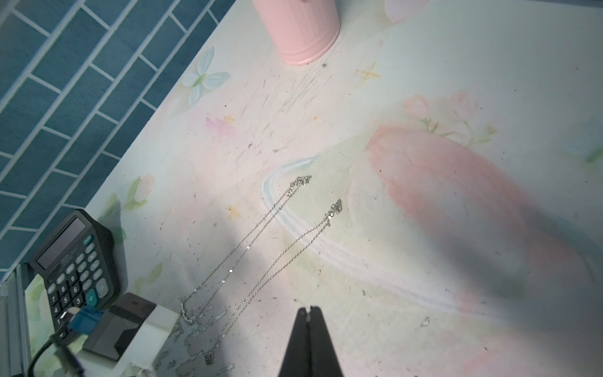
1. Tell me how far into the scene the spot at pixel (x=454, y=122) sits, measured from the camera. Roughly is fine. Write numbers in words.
Twenty centimetres
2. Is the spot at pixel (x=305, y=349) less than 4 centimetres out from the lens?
No
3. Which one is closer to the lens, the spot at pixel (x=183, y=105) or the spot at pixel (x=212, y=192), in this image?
The spot at pixel (x=212, y=192)
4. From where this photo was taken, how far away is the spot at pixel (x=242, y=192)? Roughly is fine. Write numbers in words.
Twenty-six centimetres
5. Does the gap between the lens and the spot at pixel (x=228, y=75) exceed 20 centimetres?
Yes
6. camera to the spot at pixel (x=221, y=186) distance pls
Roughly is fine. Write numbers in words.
Twenty-eight centimetres
